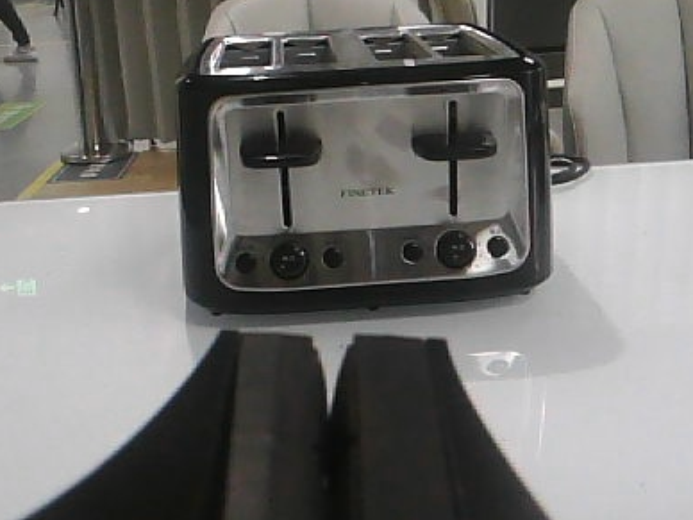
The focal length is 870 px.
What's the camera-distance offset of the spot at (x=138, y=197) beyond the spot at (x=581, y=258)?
By about 209 millimeters.
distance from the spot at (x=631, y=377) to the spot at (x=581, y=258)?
My estimate is 199 millimeters.
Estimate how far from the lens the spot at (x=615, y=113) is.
I'd say 1330 millimeters.
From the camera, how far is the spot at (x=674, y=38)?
About 1418 millimeters.
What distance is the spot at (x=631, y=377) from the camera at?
Maybe 535 millimeters.
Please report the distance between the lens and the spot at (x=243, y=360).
The spot at (x=243, y=360) sits about 111 millimeters away.
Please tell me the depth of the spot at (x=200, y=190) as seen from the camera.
I'd estimate 587 millimeters.
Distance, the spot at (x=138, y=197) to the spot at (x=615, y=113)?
I'd say 764 millimeters.
